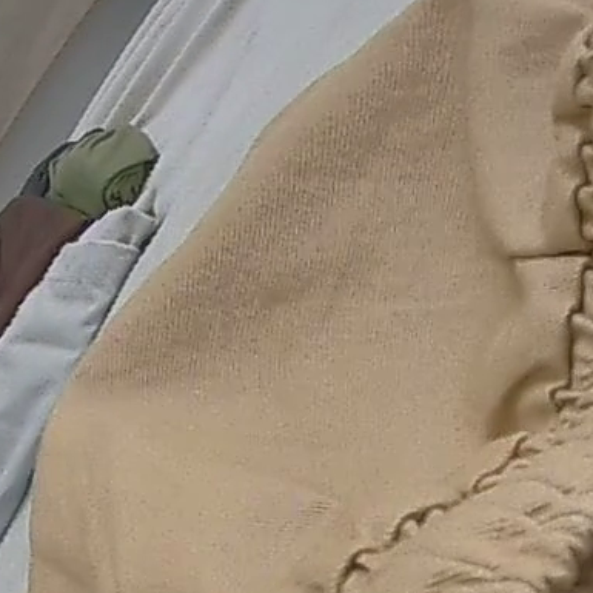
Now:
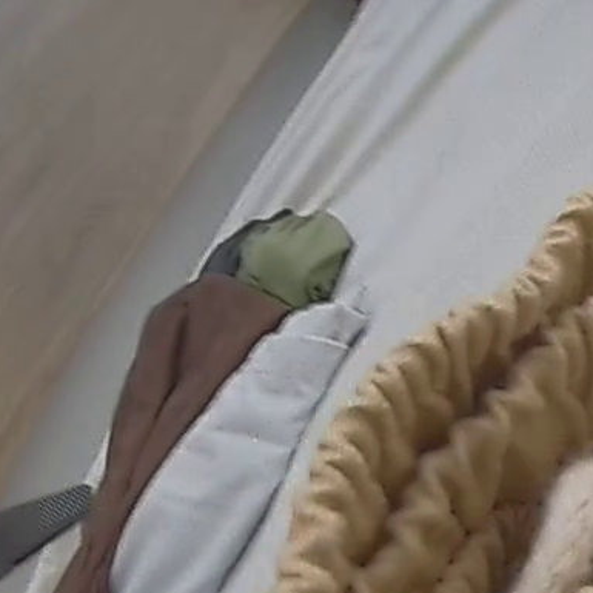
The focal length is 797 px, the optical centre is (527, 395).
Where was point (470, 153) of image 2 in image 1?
[258, 51]
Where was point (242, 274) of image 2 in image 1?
[50, 193]
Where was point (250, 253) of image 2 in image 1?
[57, 171]
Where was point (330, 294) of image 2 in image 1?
[127, 201]
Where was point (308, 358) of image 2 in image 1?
[99, 262]
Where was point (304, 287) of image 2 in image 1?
[101, 196]
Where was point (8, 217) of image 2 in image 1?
out of view
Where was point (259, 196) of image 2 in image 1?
[87, 125]
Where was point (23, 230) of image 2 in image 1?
out of view
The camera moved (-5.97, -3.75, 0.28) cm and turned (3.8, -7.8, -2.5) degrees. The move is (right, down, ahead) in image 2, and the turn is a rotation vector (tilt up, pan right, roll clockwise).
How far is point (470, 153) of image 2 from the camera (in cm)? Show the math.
In image 1: (258, 51)
Lens distortion: too large to triangulate
Depth ≈ 49.8 cm
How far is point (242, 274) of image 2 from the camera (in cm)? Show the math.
In image 1: (50, 193)
Lens distortion: too large to triangulate
Depth ≈ 59.6 cm
